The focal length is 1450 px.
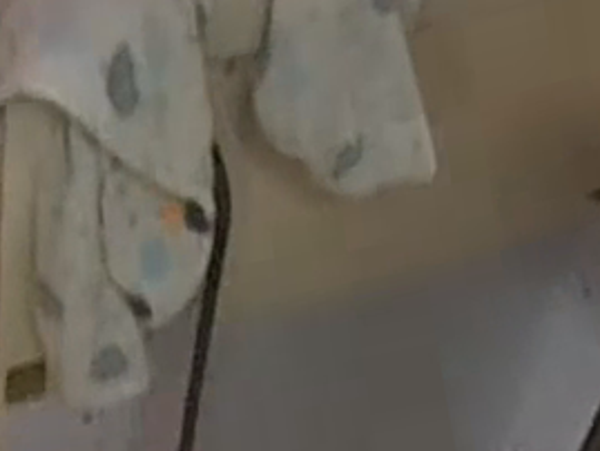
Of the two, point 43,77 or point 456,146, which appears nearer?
point 43,77

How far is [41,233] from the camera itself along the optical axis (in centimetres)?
114.2

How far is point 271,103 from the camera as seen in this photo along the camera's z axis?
1112 millimetres

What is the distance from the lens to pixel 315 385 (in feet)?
5.81

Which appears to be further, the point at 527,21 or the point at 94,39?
the point at 527,21

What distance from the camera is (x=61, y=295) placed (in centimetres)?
117.6

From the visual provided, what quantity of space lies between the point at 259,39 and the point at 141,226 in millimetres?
173

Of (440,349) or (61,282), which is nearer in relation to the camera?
(61,282)

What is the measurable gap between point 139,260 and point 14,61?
0.22m

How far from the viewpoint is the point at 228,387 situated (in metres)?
1.75

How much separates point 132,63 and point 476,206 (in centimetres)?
75.1

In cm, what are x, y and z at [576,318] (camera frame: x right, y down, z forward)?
(31.4, 10.4, 169.1)

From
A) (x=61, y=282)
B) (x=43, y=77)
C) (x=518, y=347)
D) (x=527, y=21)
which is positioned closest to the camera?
(x=43, y=77)

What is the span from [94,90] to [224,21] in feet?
0.42

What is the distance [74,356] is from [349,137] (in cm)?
30.4

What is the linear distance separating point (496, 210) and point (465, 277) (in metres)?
0.10

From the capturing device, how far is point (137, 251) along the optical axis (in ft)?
3.74

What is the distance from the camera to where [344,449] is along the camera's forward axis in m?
1.78

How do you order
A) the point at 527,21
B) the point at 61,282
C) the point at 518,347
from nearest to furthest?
the point at 61,282
the point at 527,21
the point at 518,347

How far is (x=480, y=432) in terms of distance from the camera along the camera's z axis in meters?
1.81

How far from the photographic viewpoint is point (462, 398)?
1.78 m

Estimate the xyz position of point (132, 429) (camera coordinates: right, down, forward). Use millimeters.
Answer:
(-180, 219, 1570)

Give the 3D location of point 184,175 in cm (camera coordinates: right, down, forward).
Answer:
(-8.6, -3.7, 106.7)
